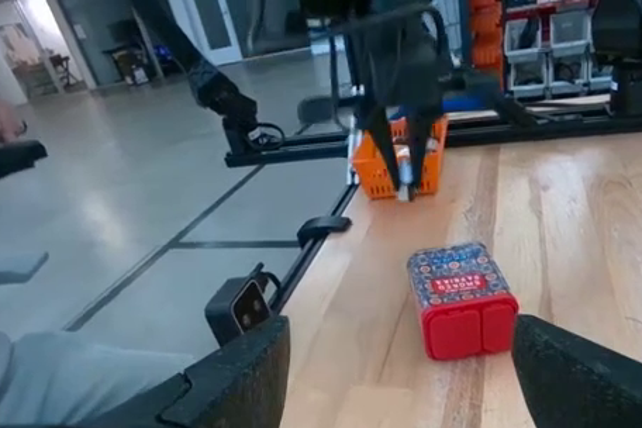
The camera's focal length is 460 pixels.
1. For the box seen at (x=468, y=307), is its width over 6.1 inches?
no
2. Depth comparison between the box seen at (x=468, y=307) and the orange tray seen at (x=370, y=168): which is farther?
the orange tray
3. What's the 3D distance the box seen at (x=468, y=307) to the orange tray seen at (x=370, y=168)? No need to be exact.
11 inches
